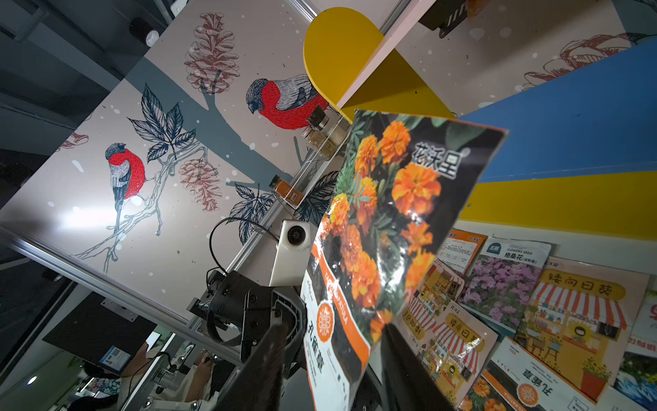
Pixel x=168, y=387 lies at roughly 80.5 centimetres from the camera.
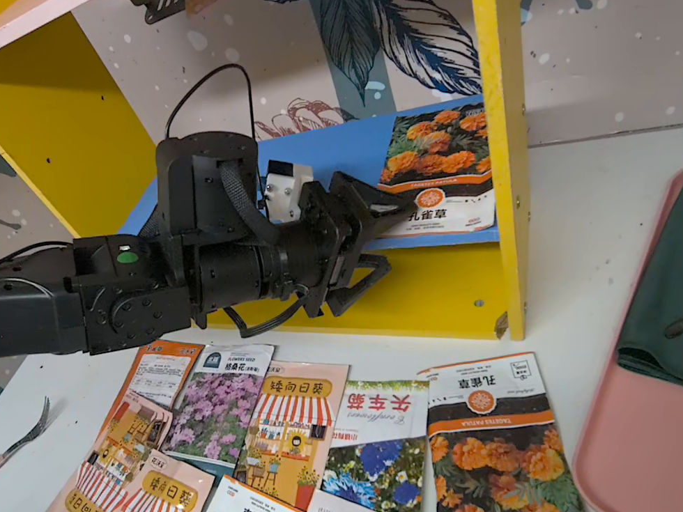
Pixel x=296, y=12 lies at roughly 70.6 centimetres from the camera.
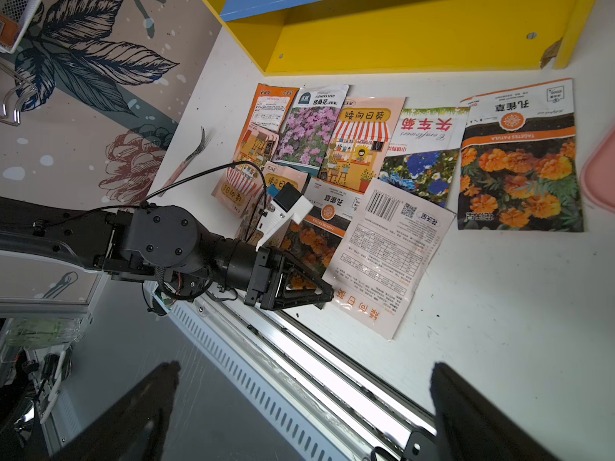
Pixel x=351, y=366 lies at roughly 35.2 centimetres from the camera.
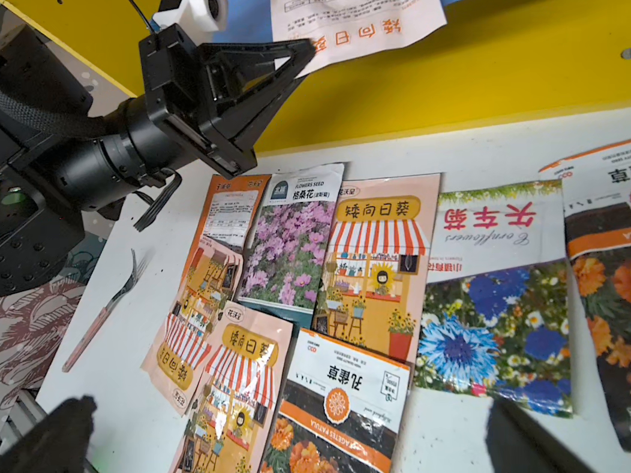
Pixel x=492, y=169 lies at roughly 34.4 centimetres from the camera.
